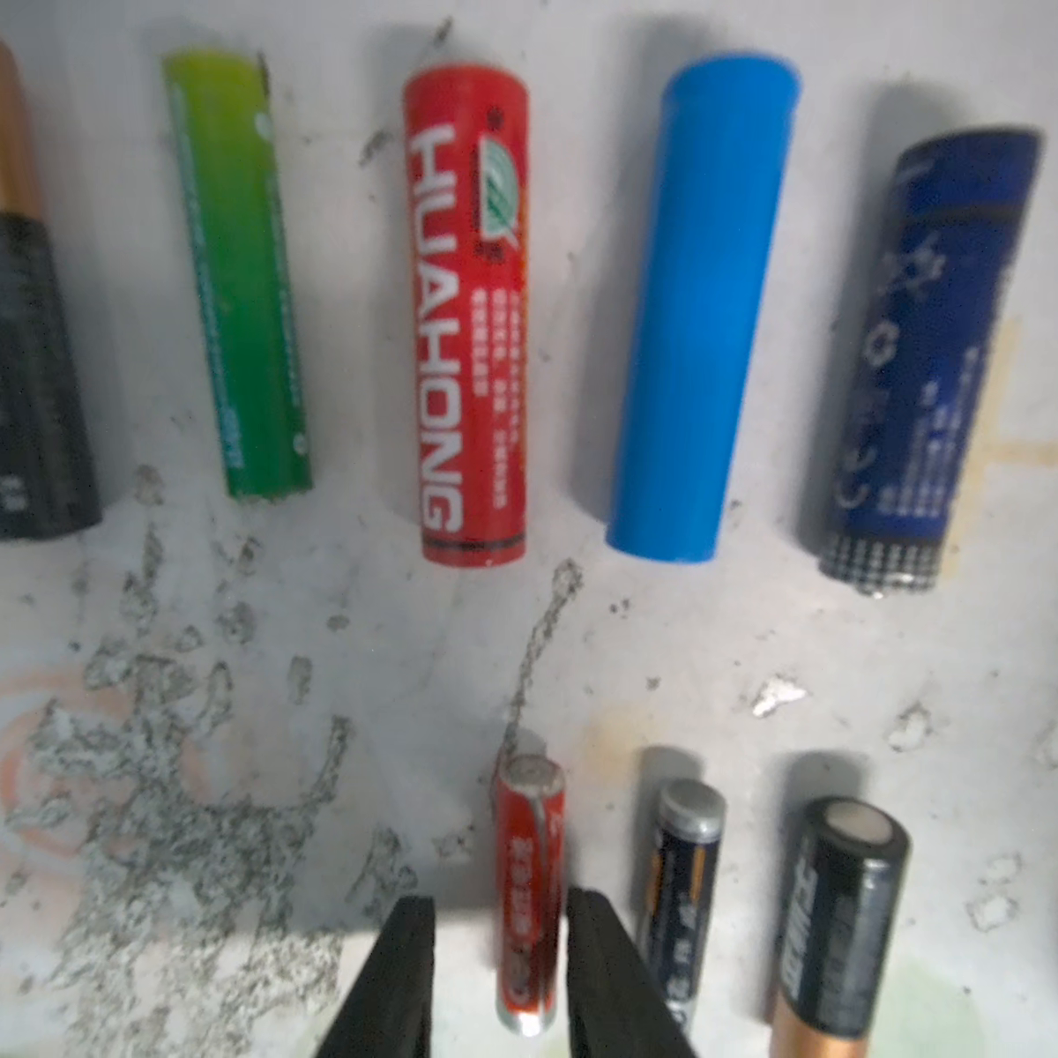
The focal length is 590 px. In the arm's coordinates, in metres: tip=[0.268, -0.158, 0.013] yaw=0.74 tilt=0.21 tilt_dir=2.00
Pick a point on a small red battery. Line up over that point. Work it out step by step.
Small red battery: at (530, 917)
Where the gripper would land: (502, 895)
Offset right in the picture ≈ 0.004 m
Offset up in the picture ≈ 0.002 m
Picture right, in the arm's axes = (cos(yaw), sin(yaw)) = (cos(0.74), sin(0.74)) = (0.738, 0.674)
Picture up, in the arm's axes = (-sin(yaw), cos(yaw)) = (-0.674, 0.738)
Move = offset right * picture right + offset up * picture up = 0.004 * (0.738, 0.674) + 0.002 * (-0.674, 0.738) = (0.002, 0.004) m
New position = tip + move = (0.268, -0.158) + (0.002, 0.004) = (0.270, -0.154) m
Length of the move = sqrt(0.002^2 + 0.004^2) = 0.004 m
Lined up before moving (within 0.02 m)? 0.004 < 0.02, so yes
